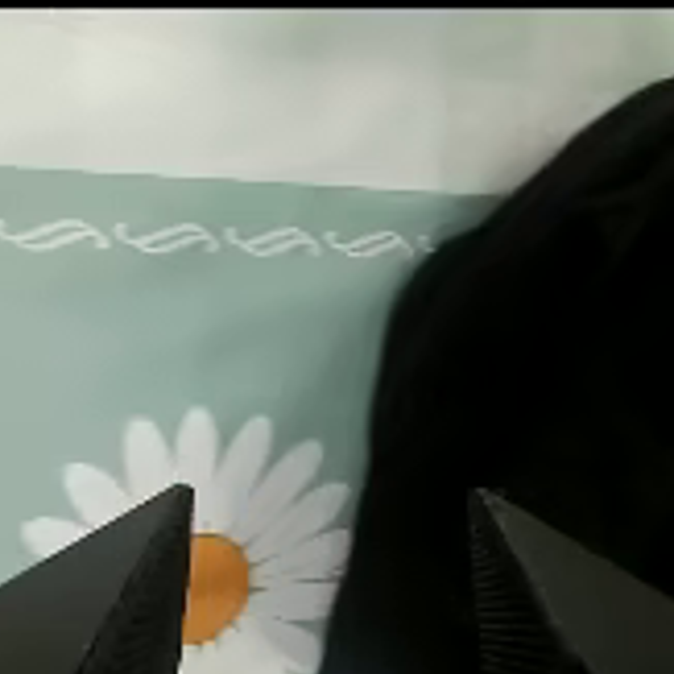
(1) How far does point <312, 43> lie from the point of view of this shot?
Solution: That's 31.7 cm.
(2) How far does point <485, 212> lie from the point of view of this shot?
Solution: That's 35.1 cm.
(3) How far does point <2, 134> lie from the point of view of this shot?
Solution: That's 28.1 cm.
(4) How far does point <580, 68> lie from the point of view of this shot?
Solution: That's 36.0 cm.
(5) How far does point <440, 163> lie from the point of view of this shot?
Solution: That's 34.1 cm.
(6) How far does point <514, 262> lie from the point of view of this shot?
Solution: That's 34.5 cm.
